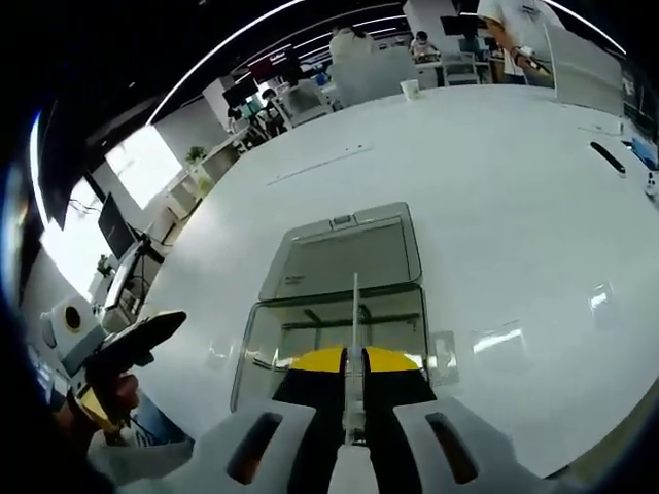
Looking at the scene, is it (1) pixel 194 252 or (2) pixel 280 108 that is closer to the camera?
(1) pixel 194 252

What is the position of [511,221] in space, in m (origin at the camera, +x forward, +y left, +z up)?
(0.201, -0.194, 0.033)

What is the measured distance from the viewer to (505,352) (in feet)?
0.420

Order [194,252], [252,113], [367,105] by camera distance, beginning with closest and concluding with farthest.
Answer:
[194,252] → [367,105] → [252,113]

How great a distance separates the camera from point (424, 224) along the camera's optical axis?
0.823 ft

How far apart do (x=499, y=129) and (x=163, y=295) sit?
36.15 inches

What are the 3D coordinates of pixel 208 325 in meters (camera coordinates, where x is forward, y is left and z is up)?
(0.275, 0.218, -0.120)

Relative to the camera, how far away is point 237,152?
3787mm

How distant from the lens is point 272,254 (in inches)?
12.81

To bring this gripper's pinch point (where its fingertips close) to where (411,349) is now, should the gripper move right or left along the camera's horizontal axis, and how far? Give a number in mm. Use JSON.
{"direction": "right", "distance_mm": 44}

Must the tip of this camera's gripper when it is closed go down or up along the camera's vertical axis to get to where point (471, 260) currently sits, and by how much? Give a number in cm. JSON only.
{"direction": "up", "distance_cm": 4.4}

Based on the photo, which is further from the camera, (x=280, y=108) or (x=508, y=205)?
(x=280, y=108)

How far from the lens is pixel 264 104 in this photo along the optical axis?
11.478ft

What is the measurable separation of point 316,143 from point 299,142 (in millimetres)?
138

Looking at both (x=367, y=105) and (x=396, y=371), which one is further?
(x=367, y=105)

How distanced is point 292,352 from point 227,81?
22.240ft

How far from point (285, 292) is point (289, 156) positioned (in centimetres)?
55.3

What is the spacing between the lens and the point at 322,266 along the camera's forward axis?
0.234 metres

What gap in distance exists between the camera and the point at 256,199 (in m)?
0.502

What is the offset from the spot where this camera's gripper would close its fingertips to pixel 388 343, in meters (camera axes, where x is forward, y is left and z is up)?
(0.049, -0.026, -0.027)

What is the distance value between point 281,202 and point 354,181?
0.163m

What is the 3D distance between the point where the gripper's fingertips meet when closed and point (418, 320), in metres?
0.075

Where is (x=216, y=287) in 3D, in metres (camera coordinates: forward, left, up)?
(0.330, 0.231, -0.067)

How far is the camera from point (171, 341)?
0.939ft

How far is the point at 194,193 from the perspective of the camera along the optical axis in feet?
11.845

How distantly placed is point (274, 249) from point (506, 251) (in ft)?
1.047

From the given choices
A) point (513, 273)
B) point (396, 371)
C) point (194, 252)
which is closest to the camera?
point (396, 371)
